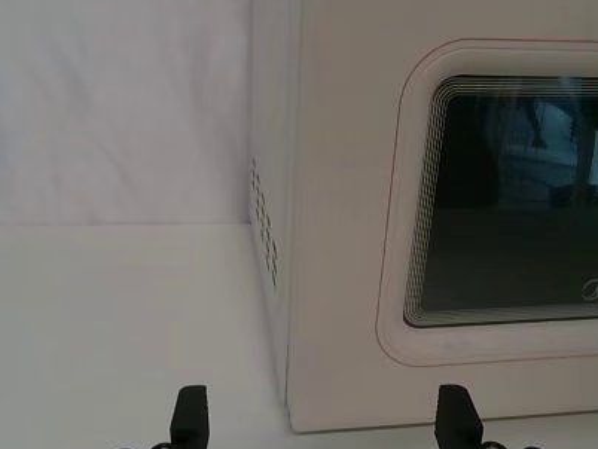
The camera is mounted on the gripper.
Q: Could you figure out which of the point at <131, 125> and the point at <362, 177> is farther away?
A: The point at <131, 125>
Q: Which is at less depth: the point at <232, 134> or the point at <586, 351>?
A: The point at <586, 351>
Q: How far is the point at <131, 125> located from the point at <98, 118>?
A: Approx. 1.1 in
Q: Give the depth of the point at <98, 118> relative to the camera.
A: Approx. 20.2 in
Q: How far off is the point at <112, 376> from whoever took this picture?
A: Approx. 14.1 in
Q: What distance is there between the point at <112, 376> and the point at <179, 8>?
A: Approx. 11.8 in
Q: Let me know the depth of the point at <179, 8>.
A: Approx. 19.0 in
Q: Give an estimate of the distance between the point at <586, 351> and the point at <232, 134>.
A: Approx. 13.5 in
